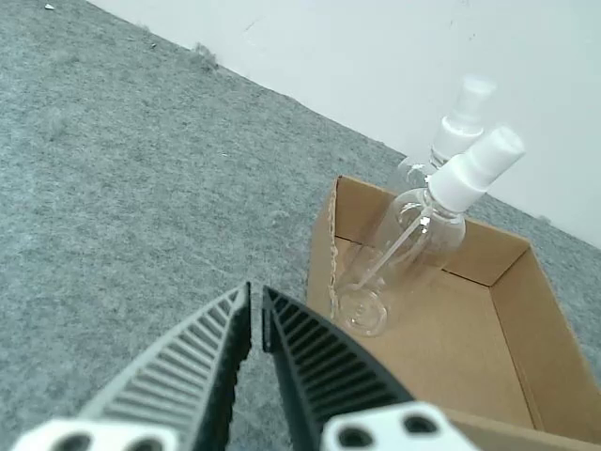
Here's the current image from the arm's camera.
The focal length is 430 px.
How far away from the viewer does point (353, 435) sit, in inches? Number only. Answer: 2.9
